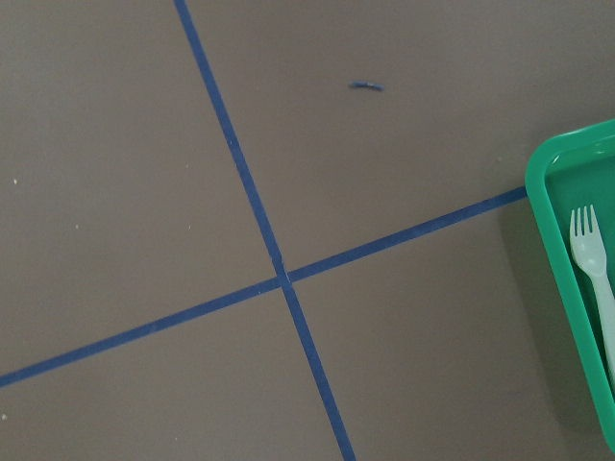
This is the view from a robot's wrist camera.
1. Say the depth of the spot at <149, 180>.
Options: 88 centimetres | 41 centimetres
41 centimetres
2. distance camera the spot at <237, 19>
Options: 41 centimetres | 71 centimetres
41 centimetres
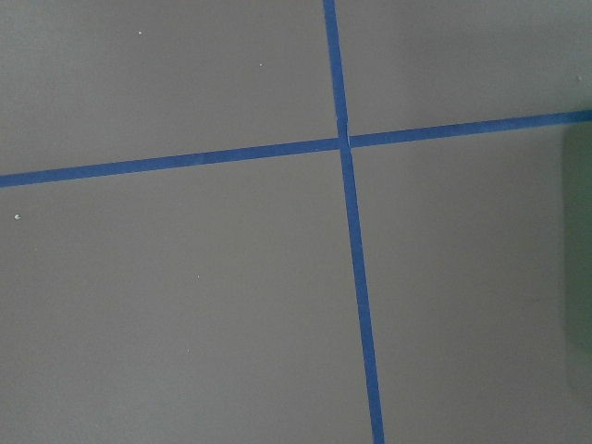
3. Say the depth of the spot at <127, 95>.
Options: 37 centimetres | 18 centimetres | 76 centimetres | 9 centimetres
37 centimetres
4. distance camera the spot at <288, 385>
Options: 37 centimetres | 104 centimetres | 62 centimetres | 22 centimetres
37 centimetres
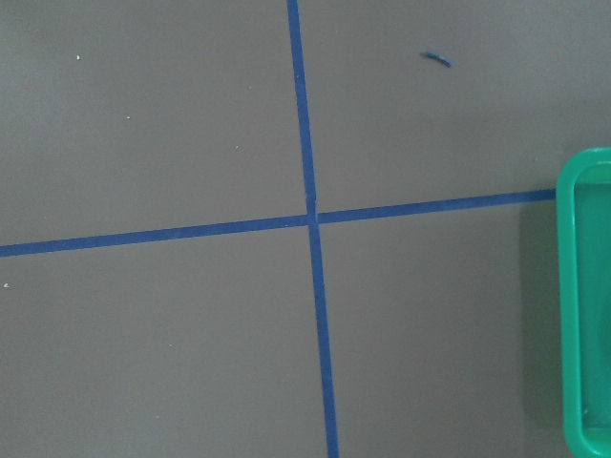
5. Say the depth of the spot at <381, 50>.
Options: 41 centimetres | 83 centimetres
41 centimetres
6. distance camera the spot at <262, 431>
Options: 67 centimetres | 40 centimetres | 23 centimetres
40 centimetres
